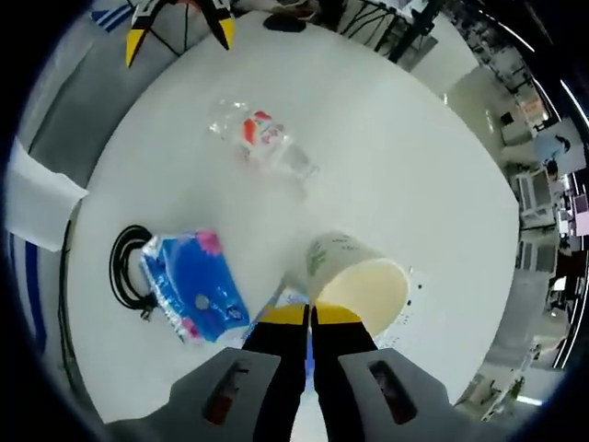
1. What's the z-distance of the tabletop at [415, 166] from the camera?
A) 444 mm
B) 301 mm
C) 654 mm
B) 301 mm
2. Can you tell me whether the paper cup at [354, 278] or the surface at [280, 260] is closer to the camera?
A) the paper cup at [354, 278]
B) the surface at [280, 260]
A) the paper cup at [354, 278]
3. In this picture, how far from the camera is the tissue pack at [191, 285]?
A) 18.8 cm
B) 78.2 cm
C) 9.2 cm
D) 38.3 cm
A) 18.8 cm
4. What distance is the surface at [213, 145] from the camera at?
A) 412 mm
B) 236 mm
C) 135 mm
B) 236 mm
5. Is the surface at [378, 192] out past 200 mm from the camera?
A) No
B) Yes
B) Yes
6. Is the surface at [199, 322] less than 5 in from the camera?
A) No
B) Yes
A) No
